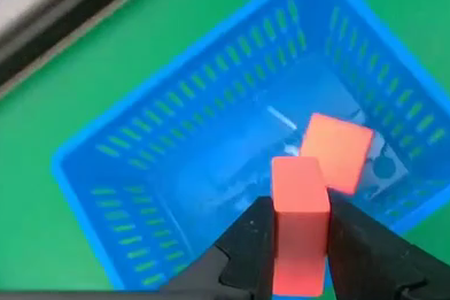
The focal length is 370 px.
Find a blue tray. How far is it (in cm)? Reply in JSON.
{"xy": [162, 169], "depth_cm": 21.6}
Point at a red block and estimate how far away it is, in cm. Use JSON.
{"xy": [300, 195], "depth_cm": 10.3}
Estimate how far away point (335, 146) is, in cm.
16.6
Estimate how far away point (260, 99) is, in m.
0.213
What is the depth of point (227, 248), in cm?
7.3
